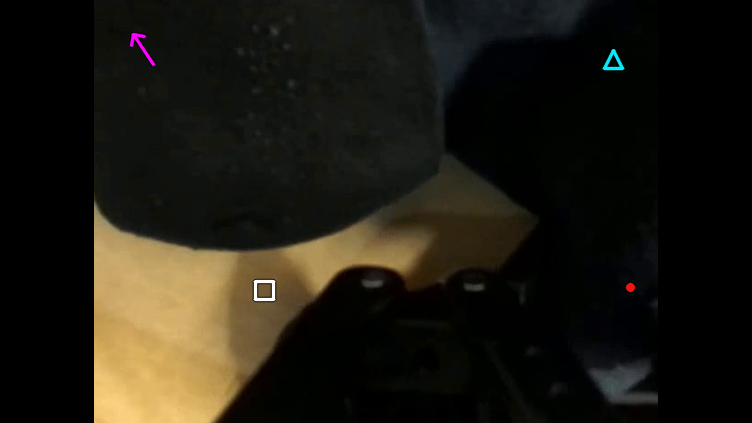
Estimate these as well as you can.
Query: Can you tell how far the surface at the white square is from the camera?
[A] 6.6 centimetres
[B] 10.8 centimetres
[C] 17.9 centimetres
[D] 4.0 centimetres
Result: C
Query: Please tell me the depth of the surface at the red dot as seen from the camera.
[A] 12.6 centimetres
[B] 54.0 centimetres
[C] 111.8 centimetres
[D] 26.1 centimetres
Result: A
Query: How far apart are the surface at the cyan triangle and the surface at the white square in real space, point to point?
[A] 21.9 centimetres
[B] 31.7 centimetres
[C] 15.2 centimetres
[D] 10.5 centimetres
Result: D
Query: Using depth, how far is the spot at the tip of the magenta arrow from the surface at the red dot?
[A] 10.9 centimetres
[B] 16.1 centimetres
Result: A
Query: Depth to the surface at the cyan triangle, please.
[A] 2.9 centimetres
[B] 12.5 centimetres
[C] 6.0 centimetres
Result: B
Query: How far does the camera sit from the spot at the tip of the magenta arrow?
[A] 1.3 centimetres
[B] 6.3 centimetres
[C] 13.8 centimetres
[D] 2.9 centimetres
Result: C
